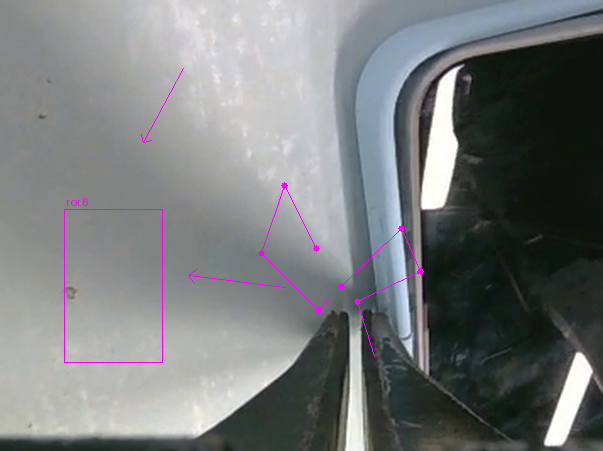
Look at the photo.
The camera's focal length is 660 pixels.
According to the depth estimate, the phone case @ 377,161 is 124 millimeters from the camera.
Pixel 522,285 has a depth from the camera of 148 millimeters.
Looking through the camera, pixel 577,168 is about 138 millimeters away.
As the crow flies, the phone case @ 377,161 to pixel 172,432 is 74 millimeters.
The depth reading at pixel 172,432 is 145 millimeters.
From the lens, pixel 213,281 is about 132 millimeters away.
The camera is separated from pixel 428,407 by 89 millimeters.
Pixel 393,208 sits 127 millimeters from the camera.
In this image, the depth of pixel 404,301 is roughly 138 millimeters.
